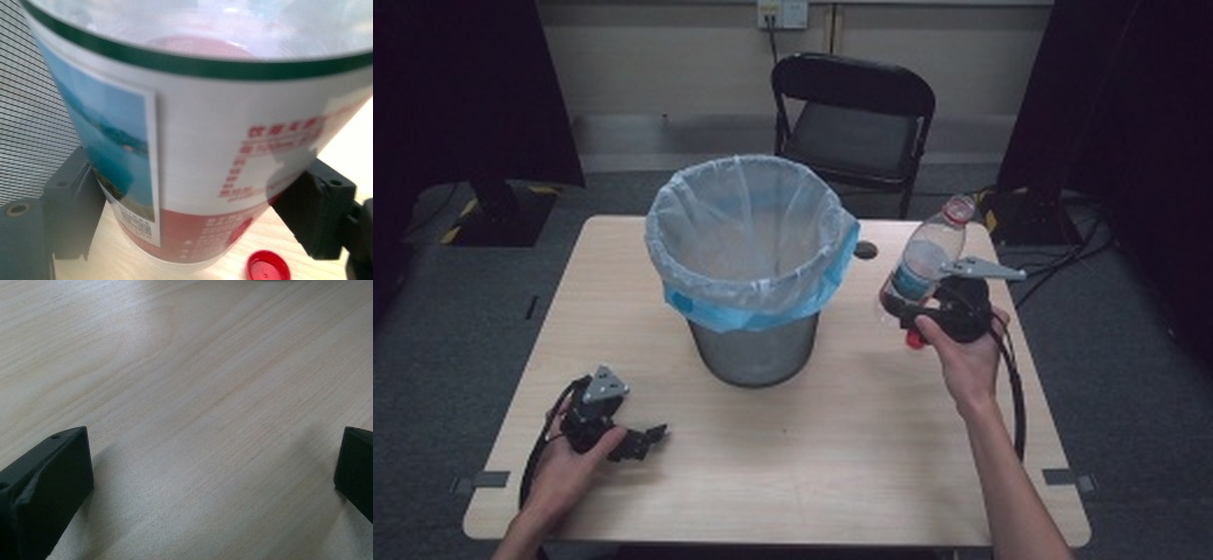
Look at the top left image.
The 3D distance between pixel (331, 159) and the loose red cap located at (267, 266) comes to 14.6 cm.
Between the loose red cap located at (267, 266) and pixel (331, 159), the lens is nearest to the loose red cap located at (267, 266).
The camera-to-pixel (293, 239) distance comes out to 23.3 cm.
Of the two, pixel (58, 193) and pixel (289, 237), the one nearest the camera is pixel (58, 193).
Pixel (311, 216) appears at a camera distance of 7.9 cm.
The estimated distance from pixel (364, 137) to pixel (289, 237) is 16.4 cm.
